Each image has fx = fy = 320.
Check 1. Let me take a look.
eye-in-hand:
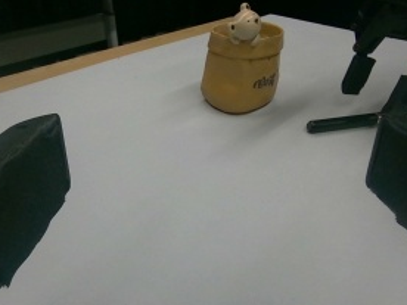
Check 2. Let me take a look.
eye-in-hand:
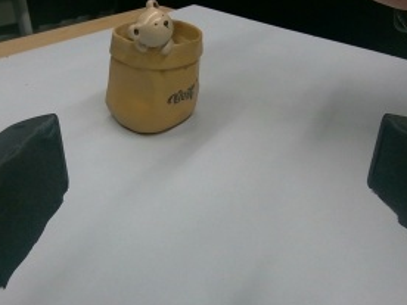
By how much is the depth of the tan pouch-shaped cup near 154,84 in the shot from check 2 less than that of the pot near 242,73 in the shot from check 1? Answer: 6.1 cm
